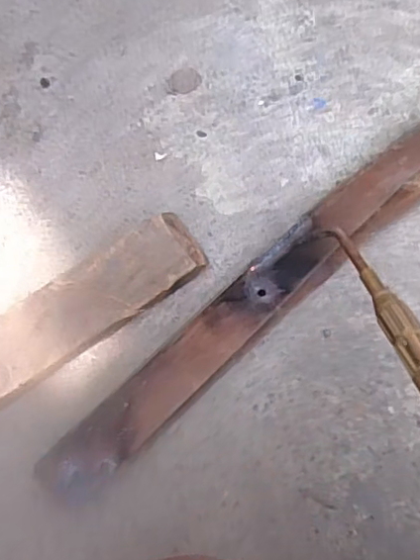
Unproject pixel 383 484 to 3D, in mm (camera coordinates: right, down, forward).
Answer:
(160, 188, 571)

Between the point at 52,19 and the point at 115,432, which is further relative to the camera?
the point at 52,19

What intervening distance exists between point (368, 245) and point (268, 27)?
0.291 m

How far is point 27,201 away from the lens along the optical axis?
0.629 m

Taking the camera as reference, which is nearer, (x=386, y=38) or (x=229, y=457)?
(x=229, y=457)

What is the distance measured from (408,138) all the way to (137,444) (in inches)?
16.13

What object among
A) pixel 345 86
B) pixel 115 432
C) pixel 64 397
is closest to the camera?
pixel 115 432

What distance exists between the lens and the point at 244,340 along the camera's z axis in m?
0.548

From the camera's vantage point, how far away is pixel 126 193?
0.638 metres

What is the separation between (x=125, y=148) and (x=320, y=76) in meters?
0.241

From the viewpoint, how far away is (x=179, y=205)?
0.638 meters

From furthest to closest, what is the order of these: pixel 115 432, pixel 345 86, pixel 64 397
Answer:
pixel 345 86, pixel 64 397, pixel 115 432

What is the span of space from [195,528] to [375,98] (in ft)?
1.622

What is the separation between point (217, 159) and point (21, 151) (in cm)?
21.3

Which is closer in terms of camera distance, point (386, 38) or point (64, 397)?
point (64, 397)

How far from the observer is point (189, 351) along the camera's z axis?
1.772 ft

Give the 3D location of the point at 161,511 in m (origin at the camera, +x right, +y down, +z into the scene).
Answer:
(-0.044, 0.209, 0.554)

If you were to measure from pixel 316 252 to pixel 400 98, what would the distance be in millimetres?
245

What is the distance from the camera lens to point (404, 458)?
1.903 ft

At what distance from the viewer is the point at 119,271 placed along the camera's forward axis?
1.861 ft

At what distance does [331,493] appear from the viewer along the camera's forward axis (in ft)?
1.852

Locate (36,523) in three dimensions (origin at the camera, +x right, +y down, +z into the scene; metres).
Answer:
(-0.155, 0.217, 0.541)

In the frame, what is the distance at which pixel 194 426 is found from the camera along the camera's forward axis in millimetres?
573
